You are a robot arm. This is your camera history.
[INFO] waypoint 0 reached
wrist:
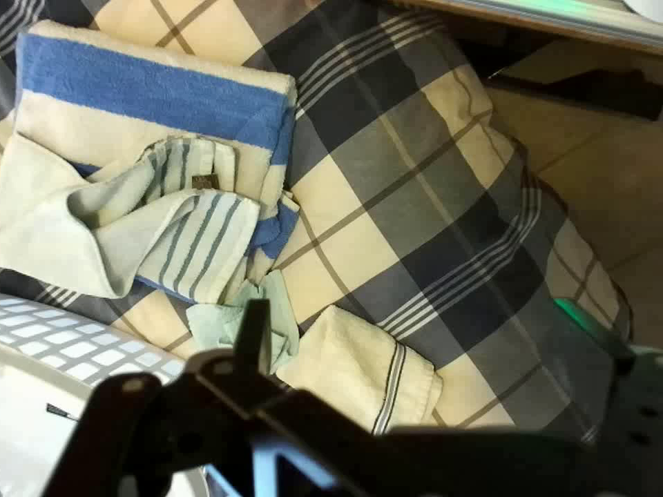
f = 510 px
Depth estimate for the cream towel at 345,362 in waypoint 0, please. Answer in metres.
0.660m
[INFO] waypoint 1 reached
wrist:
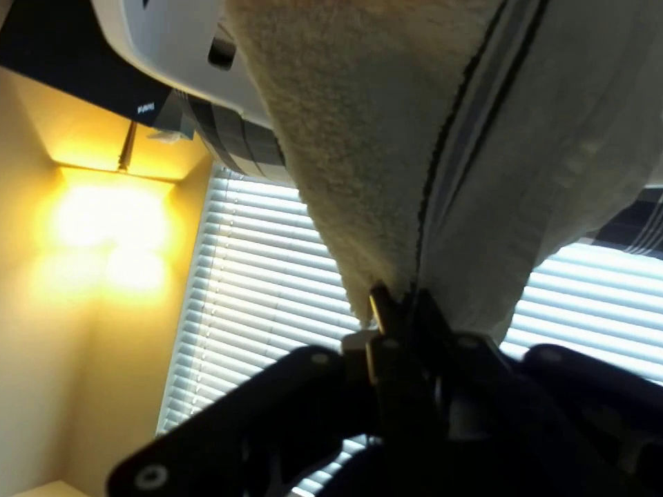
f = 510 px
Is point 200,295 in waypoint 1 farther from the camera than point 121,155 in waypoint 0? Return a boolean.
true
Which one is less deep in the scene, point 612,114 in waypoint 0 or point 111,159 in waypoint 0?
point 111,159 in waypoint 0
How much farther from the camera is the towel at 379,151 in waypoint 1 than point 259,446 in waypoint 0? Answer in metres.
0.060m
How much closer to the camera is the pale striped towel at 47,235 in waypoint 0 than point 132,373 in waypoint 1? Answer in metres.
1.466m
